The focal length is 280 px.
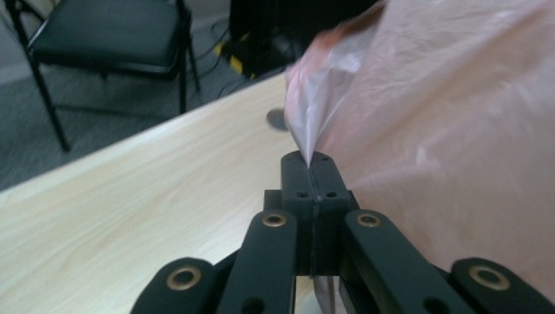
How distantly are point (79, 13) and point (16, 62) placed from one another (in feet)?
2.16

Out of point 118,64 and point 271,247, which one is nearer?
point 271,247

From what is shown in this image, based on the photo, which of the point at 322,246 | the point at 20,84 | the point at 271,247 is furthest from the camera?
the point at 20,84

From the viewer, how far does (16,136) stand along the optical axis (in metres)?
1.04

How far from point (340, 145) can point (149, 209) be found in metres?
0.26

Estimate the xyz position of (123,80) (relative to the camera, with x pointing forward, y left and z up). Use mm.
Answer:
(1311, 713, 354)

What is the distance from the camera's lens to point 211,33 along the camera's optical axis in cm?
168.5

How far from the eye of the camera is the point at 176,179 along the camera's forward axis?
0.35 metres

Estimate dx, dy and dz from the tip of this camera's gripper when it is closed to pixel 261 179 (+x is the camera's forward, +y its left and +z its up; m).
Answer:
(0.262, 0.031, -0.024)

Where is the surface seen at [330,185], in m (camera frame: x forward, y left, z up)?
(0.087, -0.016, -0.009)

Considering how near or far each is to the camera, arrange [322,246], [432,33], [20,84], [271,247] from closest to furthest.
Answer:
[271,247], [322,246], [432,33], [20,84]

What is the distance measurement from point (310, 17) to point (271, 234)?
1.57m

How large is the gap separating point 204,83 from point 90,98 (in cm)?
50.1

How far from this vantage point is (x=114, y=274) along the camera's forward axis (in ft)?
0.90

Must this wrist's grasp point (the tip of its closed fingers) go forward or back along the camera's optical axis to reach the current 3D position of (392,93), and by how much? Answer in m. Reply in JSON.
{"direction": "forward", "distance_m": 0.030}

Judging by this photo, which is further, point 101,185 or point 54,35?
point 54,35

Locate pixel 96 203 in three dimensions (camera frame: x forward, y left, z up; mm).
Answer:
(311, 199, -52)

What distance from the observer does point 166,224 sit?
0.31m

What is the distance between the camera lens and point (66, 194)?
30.9 cm

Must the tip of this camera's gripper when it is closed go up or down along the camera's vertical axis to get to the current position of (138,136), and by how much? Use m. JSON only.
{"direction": "up", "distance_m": 0.033}

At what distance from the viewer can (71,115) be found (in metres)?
1.14

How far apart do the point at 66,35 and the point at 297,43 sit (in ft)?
3.95

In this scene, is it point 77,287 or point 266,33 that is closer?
point 77,287

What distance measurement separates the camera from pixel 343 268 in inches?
3.06

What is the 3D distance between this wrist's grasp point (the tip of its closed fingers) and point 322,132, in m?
0.02

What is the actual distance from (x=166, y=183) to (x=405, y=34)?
0.975 feet

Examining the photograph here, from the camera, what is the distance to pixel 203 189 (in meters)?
0.35
